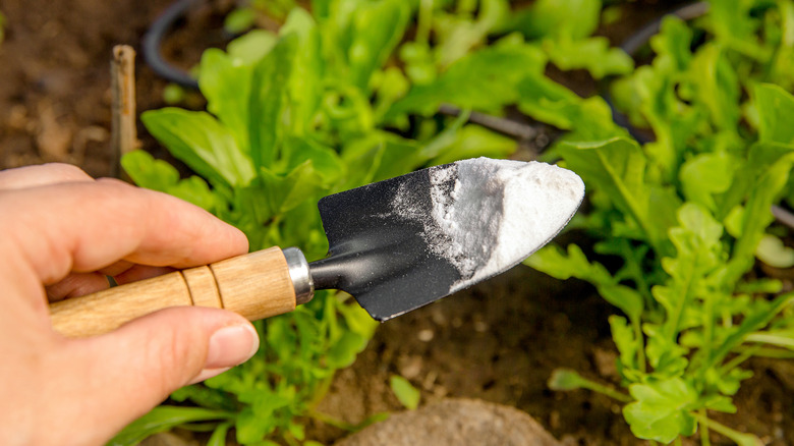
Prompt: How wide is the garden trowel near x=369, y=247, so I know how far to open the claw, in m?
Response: 0.046 m

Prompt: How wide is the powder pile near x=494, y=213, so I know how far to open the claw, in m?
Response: 0.040 m

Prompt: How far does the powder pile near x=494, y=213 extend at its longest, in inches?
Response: 2.6 in

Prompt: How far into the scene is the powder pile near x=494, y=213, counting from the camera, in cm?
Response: 30.0 cm

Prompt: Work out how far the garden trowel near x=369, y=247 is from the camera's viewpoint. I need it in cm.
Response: 31.7 cm

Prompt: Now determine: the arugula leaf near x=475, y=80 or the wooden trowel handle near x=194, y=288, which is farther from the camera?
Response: the arugula leaf

